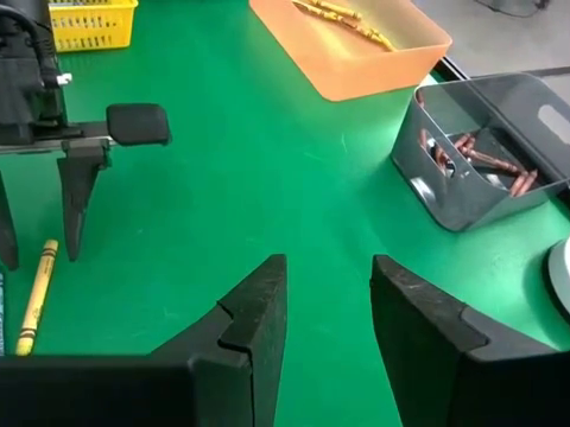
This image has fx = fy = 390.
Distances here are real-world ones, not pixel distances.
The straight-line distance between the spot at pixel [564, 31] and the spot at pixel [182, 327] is 143.0 inches.
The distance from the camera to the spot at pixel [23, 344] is 10.0 inches.
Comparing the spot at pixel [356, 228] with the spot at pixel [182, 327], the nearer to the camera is the spot at pixel [182, 327].
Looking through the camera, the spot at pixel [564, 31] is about 109.9 inches away.
